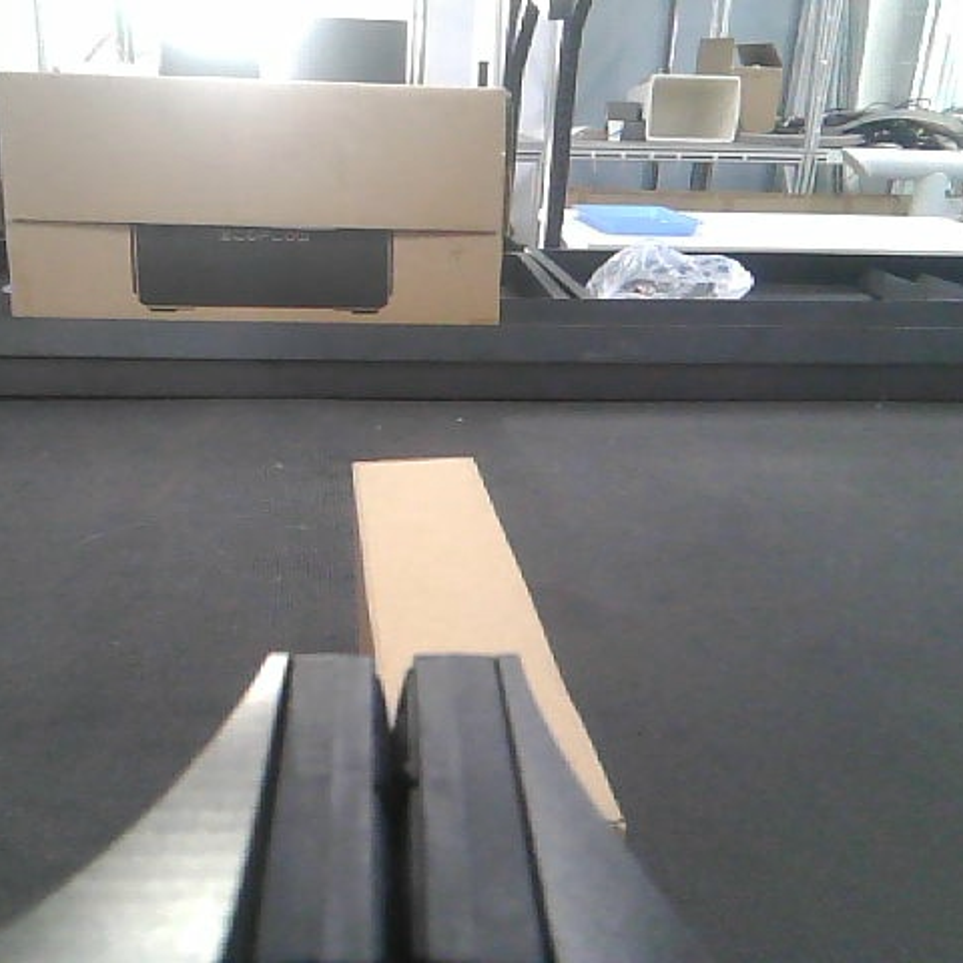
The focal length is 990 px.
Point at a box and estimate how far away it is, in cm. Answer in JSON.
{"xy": [199, 199], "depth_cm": 91.1}
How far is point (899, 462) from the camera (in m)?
0.85
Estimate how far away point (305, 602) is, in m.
0.61
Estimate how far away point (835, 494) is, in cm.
78.1
